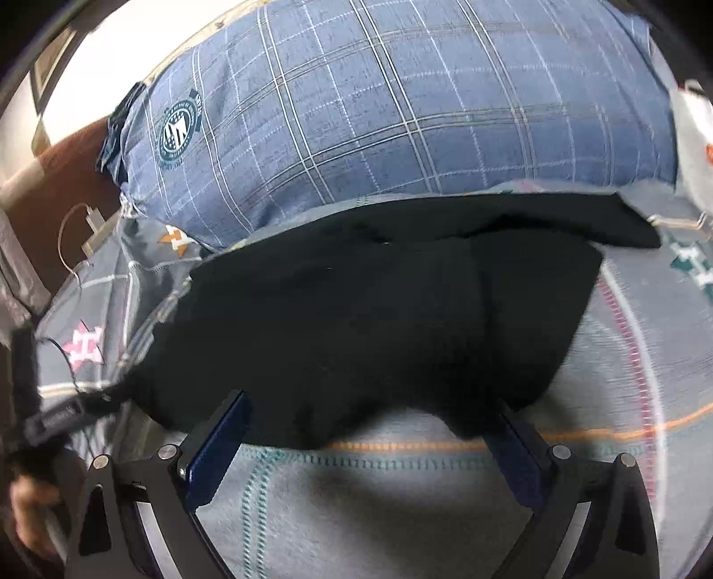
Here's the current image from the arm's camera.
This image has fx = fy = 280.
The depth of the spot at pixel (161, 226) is 0.402 meters.
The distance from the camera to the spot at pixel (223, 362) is 0.208 meters.
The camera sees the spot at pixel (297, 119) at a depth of 0.293 meters.
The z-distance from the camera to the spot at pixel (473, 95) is 0.246 meters.
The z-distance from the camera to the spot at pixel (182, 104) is 0.268 meters.
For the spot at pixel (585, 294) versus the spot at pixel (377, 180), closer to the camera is the spot at pixel (585, 294).
